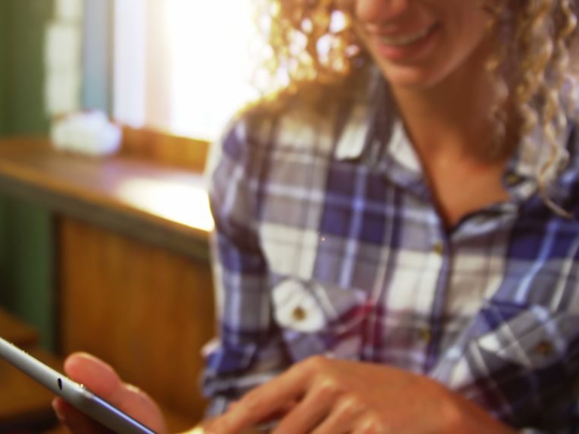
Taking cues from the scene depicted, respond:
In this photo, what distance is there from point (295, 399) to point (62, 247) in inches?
74.1

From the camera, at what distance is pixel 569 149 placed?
2.60ft

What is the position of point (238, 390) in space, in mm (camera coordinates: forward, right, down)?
(913, -56, 190)

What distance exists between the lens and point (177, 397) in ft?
6.31

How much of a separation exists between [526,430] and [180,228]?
737mm

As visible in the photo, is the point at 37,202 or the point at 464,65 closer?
the point at 464,65

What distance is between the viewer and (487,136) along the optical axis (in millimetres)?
817

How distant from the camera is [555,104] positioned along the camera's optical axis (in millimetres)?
742

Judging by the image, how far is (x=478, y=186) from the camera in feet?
2.69

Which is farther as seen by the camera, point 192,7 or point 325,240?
point 192,7

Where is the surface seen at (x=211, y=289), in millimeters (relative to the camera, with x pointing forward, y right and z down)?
(1764, -165, 154)

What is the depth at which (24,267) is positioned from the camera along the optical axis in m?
2.74

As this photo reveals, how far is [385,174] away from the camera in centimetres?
86

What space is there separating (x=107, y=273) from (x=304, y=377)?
5.30ft

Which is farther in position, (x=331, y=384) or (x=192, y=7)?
(x=192, y=7)

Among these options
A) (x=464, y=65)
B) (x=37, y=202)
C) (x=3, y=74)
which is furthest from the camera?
(x=3, y=74)

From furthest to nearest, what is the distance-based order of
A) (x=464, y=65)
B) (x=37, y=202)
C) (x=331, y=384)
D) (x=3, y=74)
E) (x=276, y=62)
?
1. (x=3, y=74)
2. (x=37, y=202)
3. (x=276, y=62)
4. (x=464, y=65)
5. (x=331, y=384)

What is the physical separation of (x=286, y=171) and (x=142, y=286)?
113 centimetres

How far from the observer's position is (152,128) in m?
2.06

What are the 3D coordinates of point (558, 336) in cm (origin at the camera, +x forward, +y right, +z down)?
(78, 25, 11)

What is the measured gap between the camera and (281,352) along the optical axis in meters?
0.90

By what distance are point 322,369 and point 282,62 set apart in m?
0.43

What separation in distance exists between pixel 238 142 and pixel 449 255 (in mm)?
274
